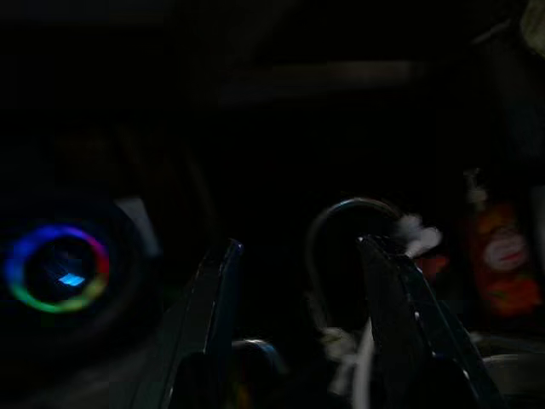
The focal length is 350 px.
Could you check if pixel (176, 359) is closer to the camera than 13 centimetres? yes
